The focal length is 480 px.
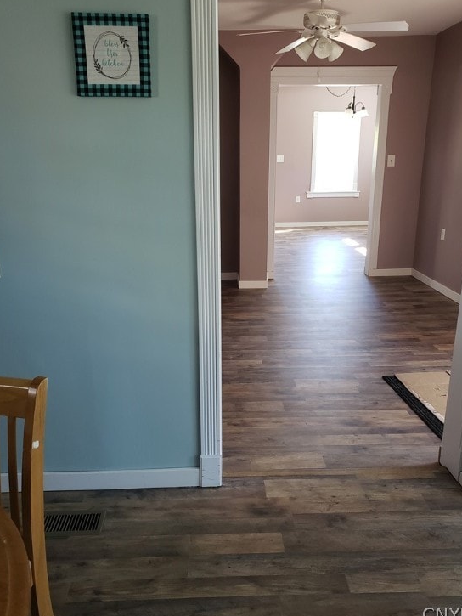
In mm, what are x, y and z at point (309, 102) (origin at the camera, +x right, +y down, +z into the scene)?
(1409, -3686, 8553)

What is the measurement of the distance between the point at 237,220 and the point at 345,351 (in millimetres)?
2391

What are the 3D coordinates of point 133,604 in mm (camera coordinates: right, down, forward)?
(-319, 972, 1590)

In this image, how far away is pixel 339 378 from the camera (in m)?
3.17

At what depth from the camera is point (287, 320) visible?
168 inches

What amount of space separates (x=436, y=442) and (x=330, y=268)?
12.7 feet

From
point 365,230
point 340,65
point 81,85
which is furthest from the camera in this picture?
point 365,230

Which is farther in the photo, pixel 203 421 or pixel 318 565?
pixel 203 421

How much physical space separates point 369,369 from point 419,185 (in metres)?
3.00

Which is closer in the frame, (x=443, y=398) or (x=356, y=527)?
(x=356, y=527)

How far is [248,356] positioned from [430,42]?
12.8 feet

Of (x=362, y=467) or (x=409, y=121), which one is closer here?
(x=362, y=467)

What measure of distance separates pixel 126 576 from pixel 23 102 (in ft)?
5.59

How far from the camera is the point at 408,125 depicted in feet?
17.1

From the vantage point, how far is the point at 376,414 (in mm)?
2741

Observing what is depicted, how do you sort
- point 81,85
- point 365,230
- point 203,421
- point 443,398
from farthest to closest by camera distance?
1. point 365,230
2. point 443,398
3. point 203,421
4. point 81,85

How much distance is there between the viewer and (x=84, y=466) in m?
2.11

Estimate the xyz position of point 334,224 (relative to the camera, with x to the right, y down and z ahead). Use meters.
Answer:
(2.00, -1.61, 9.26)

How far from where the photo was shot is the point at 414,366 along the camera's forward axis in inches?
132

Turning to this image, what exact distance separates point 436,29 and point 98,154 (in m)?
4.39

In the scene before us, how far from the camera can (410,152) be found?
208 inches

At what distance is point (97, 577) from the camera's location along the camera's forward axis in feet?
5.56

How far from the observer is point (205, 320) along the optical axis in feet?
6.33
